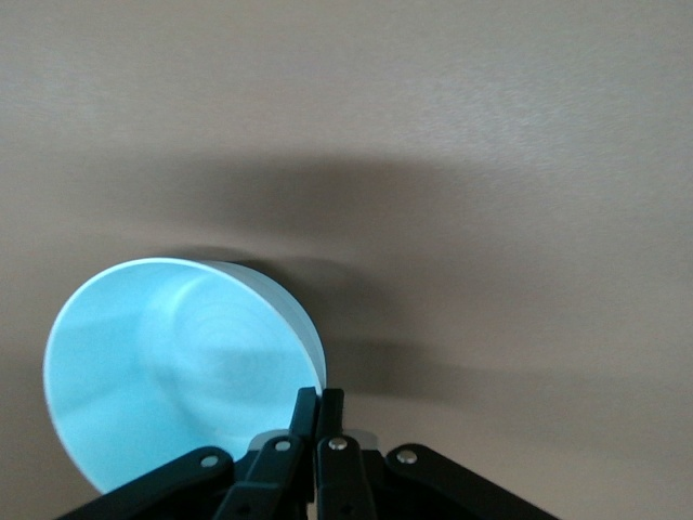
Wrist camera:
(1) What depth would a depth sensor at the camera report for the bowl located at column 178, row 362? [mm]
Solution: 205 millimetres
(2) I want to know how far the spot at column 191, row 488 is from the camera. [mm]
Solution: 100 millimetres
(3) Give me the depth of the spot at column 85, row 411. [mm]
Solution: 179 millimetres
(4) Compute the depth of the spot at column 395, row 302 in camera coordinates. [mm]
Solution: 193 millimetres
(5) Depth of the spot at column 362, row 297 from the viewer? [mm]
Solution: 195 millimetres
(6) I need to know: is the spot at column 338, row 220 over 250 millimetres from the camera? (Y/N)
Solution: N
(7) How far does the spot at column 362, row 297 sit from the bowl located at column 178, row 362? [mm]
Solution: 96 millimetres
